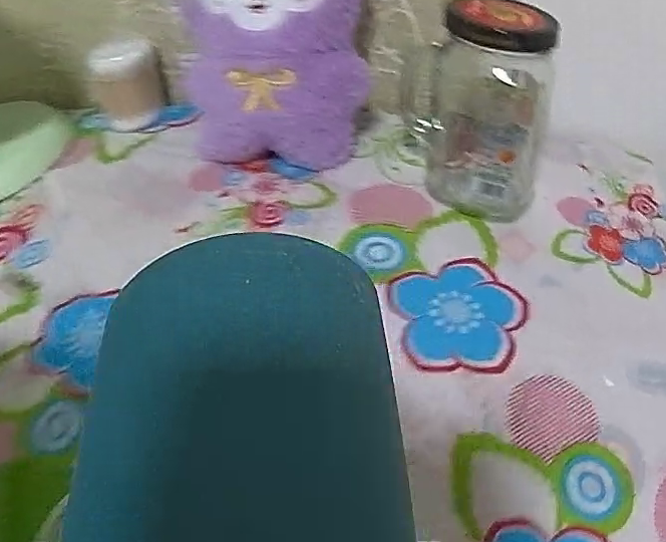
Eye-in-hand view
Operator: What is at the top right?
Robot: A glass jar with a dark lid
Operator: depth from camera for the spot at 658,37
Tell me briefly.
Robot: 44.3 cm from the camera.
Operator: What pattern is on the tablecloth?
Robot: Colorful flowers, leaves and circles
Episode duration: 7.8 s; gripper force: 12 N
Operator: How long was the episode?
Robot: 7.8 s
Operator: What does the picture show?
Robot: A teal object with a rounded top is in front of a purple plush toy, a clear glass jar and other items on a colorful table covering.
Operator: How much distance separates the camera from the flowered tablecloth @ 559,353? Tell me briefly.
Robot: Depth: 33.8 cm.
